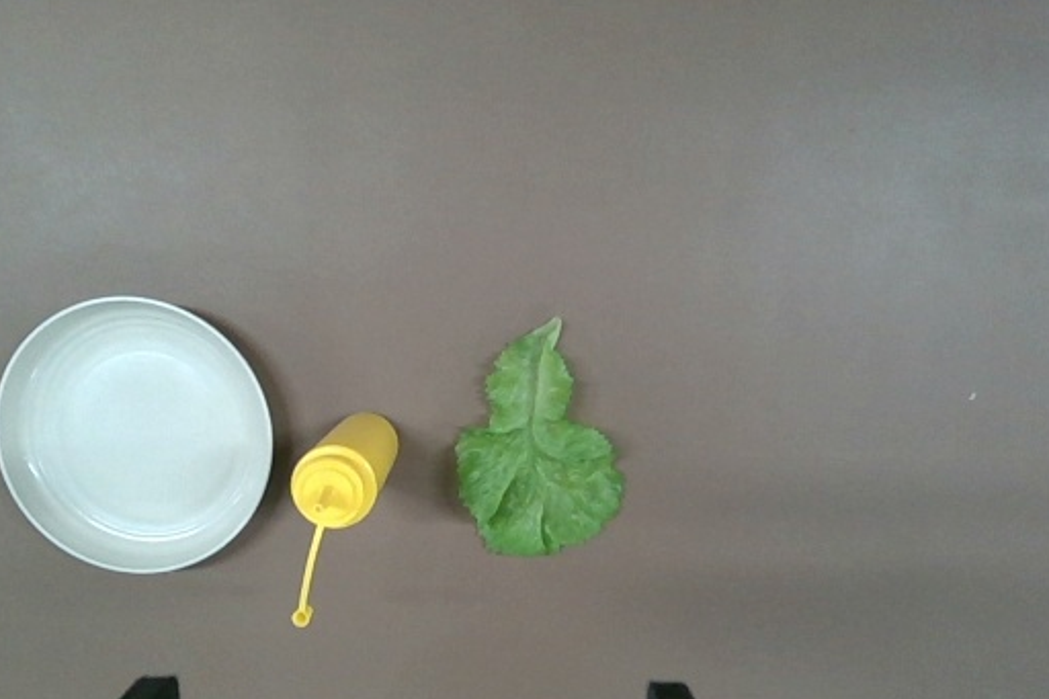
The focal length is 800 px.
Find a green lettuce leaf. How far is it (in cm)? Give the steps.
Position in the image: (539, 460)
Edges: (492, 366), (567, 546)
Size in the image = sqrt((567 - 492)^2 + (546 - 366)^2) = 195 px
Physical size ≈ 14.2 cm
Depth = focal length * physical size / size in the image = 800 * 14.2 / 195 = 58.3 cm
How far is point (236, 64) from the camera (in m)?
0.540
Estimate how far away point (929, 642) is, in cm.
59.3
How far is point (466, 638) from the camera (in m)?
0.600
